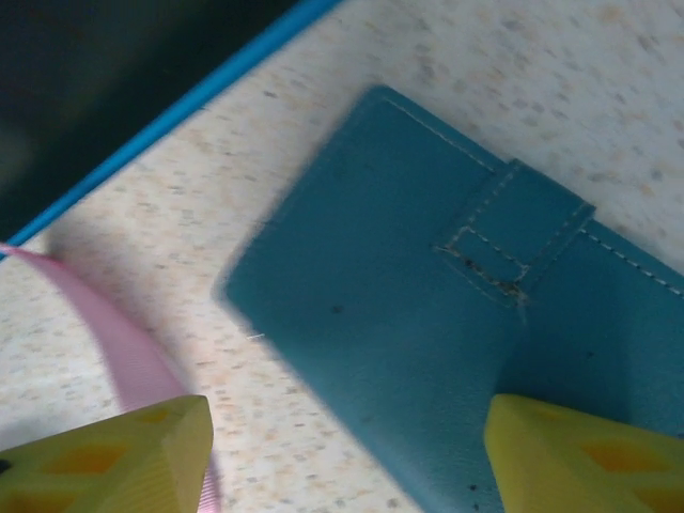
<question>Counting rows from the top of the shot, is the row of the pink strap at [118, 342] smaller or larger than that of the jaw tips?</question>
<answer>Smaller</answer>
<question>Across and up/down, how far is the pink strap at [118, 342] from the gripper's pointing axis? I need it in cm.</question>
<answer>left 9.0 / down 2.8</answer>
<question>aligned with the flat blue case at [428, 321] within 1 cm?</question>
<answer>No</answer>
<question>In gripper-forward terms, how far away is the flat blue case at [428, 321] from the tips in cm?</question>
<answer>2.4</answer>
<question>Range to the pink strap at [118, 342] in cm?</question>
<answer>16.2</answer>
